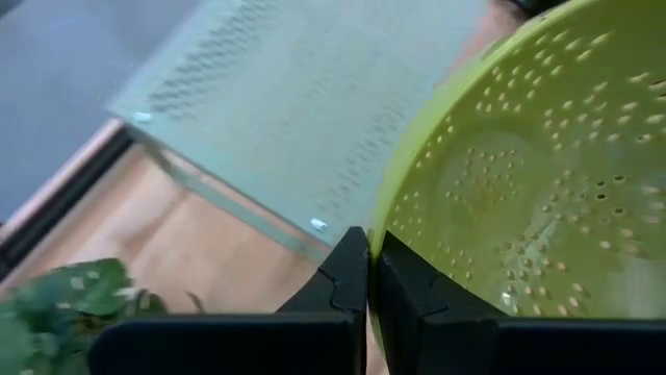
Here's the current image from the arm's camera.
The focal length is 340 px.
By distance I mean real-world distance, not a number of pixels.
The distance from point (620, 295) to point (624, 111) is 77 mm.
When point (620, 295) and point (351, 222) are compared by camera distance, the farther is point (351, 222).
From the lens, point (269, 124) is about 285 mm away.
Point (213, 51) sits 297 mm from the camera.
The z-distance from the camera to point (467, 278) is 140 mm.
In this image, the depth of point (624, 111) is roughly 124 mm.
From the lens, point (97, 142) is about 397 mm away.
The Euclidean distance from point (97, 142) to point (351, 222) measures 332 mm.
